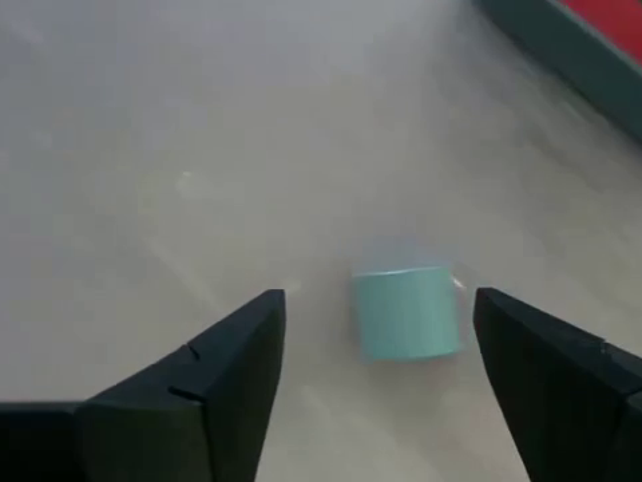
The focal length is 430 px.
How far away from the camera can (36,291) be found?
183 millimetres

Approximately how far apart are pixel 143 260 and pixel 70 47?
0.326ft

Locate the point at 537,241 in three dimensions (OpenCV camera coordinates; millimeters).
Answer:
(83, 0, 161)

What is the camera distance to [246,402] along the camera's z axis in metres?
0.075

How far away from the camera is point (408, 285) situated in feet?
0.514

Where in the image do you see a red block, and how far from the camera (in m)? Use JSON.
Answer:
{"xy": [633, 36], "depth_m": 0.138}

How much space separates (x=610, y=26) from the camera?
13.7cm

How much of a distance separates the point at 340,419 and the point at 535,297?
8.7 centimetres

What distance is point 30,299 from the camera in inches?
7.19

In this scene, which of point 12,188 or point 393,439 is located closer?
point 393,439

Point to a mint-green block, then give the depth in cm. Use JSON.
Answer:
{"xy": [405, 311], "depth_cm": 15.3}

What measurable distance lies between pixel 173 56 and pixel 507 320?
16.9cm

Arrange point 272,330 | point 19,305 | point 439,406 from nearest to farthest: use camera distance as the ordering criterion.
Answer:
point 272,330, point 439,406, point 19,305

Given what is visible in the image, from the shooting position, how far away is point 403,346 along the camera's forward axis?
15.2 centimetres

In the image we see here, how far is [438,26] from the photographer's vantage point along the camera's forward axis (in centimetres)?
17.3

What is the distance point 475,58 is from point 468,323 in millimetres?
106

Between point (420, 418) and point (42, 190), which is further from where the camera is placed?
point (42, 190)

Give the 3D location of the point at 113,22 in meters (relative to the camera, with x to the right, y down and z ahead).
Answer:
(-0.089, -0.094, 0.190)

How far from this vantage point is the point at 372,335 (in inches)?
6.31
